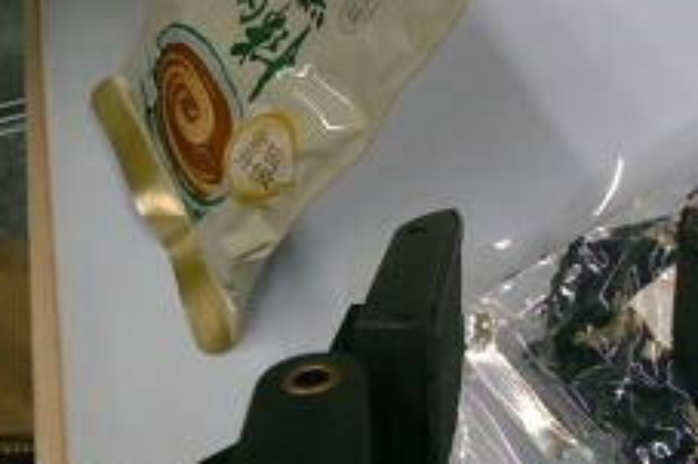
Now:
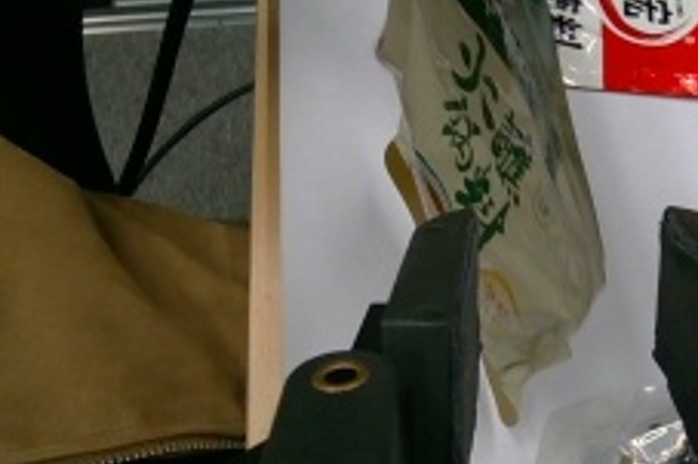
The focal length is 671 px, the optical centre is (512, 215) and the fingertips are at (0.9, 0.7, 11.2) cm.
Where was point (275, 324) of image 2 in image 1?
[58, 290]
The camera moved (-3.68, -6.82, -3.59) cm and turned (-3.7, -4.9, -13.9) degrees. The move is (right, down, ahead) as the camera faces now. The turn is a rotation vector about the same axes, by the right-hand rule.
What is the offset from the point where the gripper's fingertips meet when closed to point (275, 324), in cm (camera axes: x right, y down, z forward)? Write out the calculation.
Match in image 1: (58, 290)
Lens distortion: small
Corrected for the turn = (58, 290) rotated by (3.7, 4.9, 13.9) degrees = (138, 145)
Disparity in y = 145 - 324 = -179 px
Pixels from centre = 145 - 215 = -70 px
Depth = (focal length * move down - pixels from centre * move ahead) / disparity = (671 * (-6.82) - (-70) * (-3.59)) / (-179) = (-4576.22 - 251.3) / (-179) = -4827.52 / (-179) = 27.0 cm
Right of the camera = (x - centre x) * depth / focal length = (275 - 512) * 27.0 / 671 = -9.5 cm
Down from the camera = (y - centre y) * depth / focal length = (324 - 215) * 27.0 / 671 = 4.4 cm
From the fingertips = (right, down, depth) - fingertips = (-9.5, 4.4, 27.0) - (0.9, 0.7, 11.2) = (-10.4, 3.7, 15.8) cm
If I closed now, would that point be between the fingertips? no
